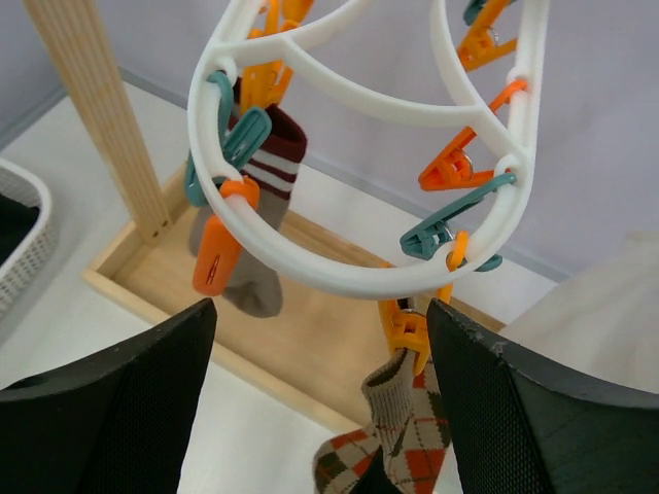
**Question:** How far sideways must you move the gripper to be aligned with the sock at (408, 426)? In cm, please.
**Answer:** right by 5 centimetres

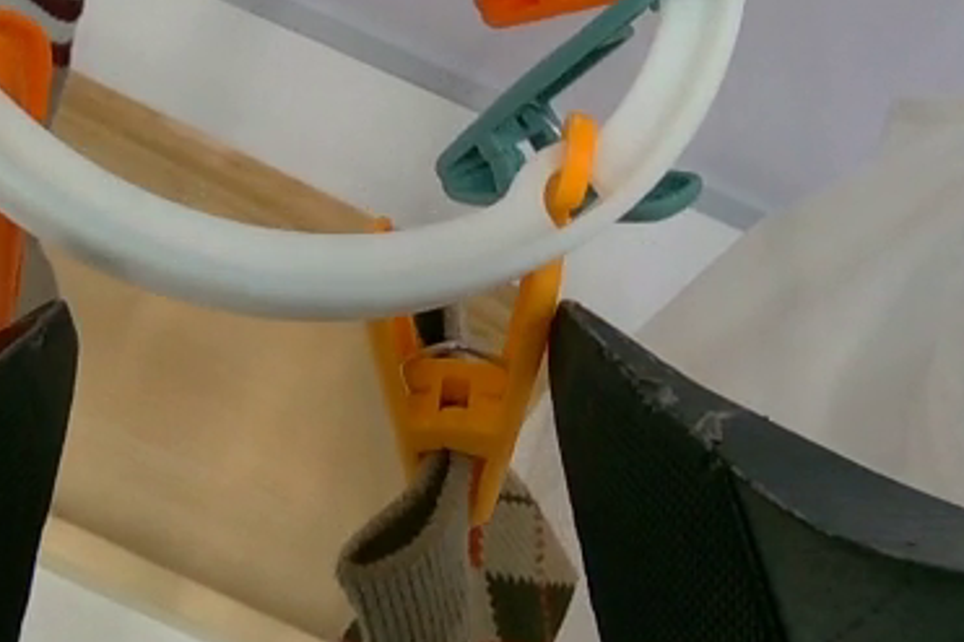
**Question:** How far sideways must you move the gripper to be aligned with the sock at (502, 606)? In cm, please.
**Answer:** right by 4 centimetres

